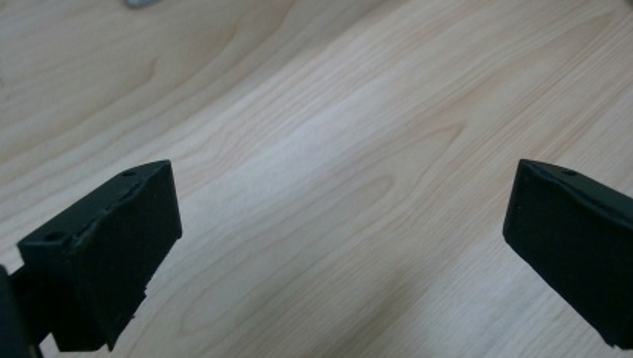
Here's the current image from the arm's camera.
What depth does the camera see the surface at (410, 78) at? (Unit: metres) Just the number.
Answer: 0.182
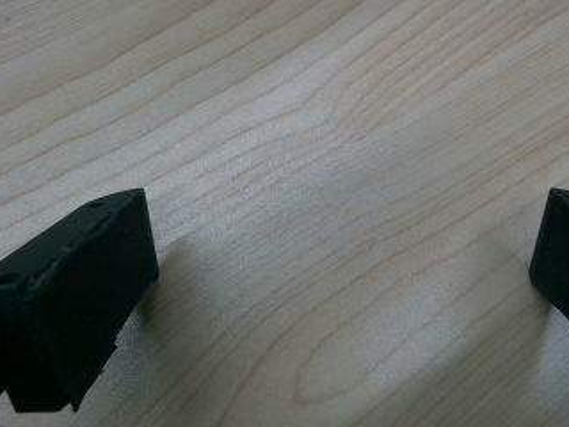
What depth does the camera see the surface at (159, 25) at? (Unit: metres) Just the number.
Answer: 0.130
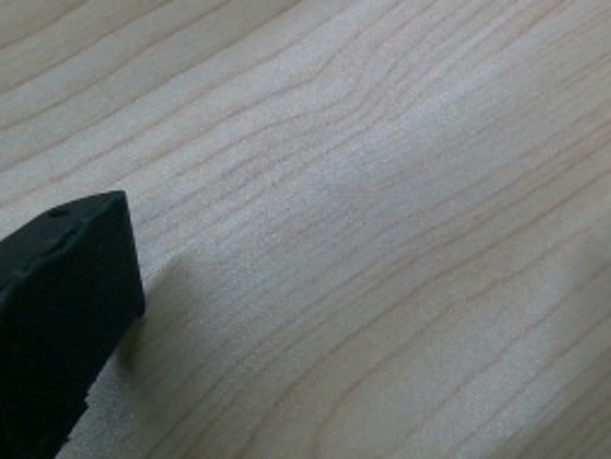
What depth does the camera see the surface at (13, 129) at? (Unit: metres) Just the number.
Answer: 0.117
